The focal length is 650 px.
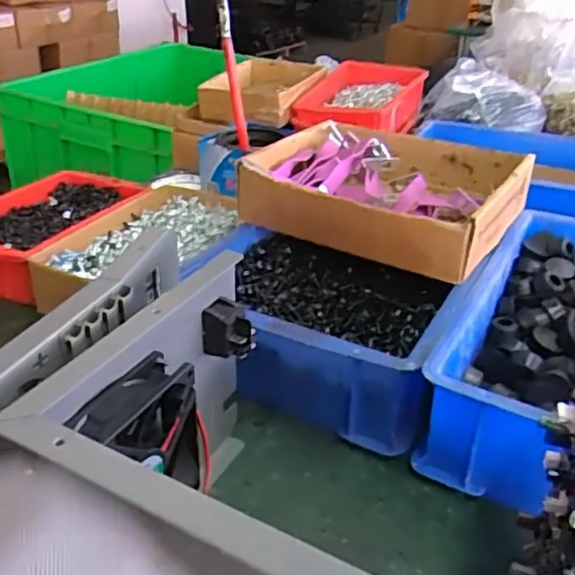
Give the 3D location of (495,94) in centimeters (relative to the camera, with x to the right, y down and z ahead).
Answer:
(29.0, -27.0, 90.3)

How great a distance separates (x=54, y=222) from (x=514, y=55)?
84.4cm

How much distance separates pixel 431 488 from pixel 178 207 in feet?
1.354

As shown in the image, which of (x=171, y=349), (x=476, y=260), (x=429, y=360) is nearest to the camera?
(x=171, y=349)

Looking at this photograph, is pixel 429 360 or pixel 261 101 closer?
pixel 429 360

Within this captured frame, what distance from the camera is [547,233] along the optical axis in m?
0.602

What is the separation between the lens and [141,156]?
43.65 inches

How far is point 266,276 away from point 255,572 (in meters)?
0.367

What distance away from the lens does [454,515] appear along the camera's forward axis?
0.414 metres

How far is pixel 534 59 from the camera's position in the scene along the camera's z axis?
107.0cm

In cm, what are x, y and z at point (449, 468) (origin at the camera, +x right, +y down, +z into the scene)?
(10.3, 11.5, 42.0)

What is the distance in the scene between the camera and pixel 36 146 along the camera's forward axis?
1.195m

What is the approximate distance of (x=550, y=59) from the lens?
3.414 ft

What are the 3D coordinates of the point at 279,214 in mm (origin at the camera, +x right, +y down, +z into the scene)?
(-7, -63, 552)

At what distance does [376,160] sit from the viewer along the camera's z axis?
2.031 ft

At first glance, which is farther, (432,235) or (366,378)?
(432,235)

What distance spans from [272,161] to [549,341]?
0.937 feet

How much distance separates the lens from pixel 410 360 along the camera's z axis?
1.342 ft

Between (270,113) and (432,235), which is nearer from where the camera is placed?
(432,235)

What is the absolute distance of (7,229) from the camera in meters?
0.647

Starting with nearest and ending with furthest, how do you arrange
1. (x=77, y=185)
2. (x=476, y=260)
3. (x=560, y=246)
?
1. (x=476, y=260)
2. (x=560, y=246)
3. (x=77, y=185)

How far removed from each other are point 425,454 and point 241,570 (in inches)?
9.76

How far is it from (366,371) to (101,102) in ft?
3.066
